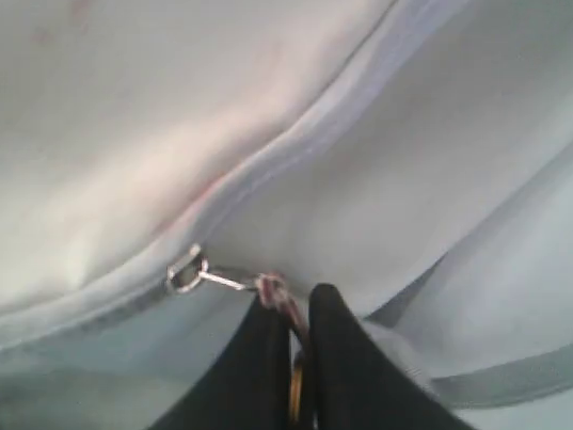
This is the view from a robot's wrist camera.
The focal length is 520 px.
Depth of the surface at column 270, row 376 from the viewer?
A. 0.08 metres B. 0.05 metres
Answer:
A
So how far away from us is the surface at column 301, row 387 in this picture?
A. 0.21 metres B. 0.10 metres C. 0.05 metres
Answer:
B
What is the distance between the camera and the surface at column 329, row 392?
A. 0.16 metres B. 0.08 metres
Answer:
B
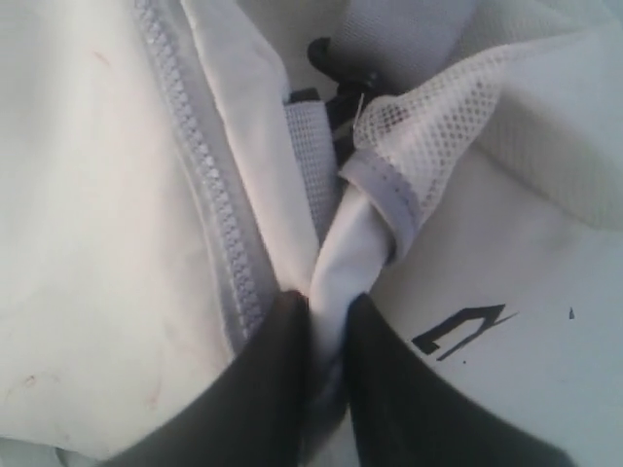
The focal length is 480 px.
Depth of the surface at column 146, row 453 from the viewer?
A. 0.08 metres B. 0.12 metres C. 0.06 metres D. 0.17 metres
Answer:
C
So how far away from us is the surface at column 356, row 311 in this picture?
A. 0.10 metres B. 0.21 metres C. 0.05 metres D. 0.02 metres
Answer:
A
What is the distance between the camera and the surface at column 211, row 43?
A. 0.11 metres B. 0.06 metres
Answer:
A
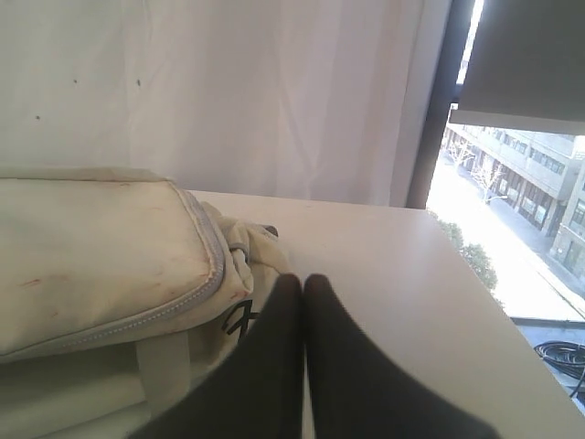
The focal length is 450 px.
Depth of the surface at column 331, row 205 from the viewer?
A. 0.79 metres B. 1.63 metres C. 0.39 metres
Answer:
A
So how far away from us is the surface at column 372, row 244 in this picture?
A. 0.34 metres B. 0.66 metres
Answer:
B
What is the distance between the camera and the surface at column 177, row 244?
A. 0.21 metres B. 0.71 metres C. 0.11 metres D. 0.39 metres
Answer:
D
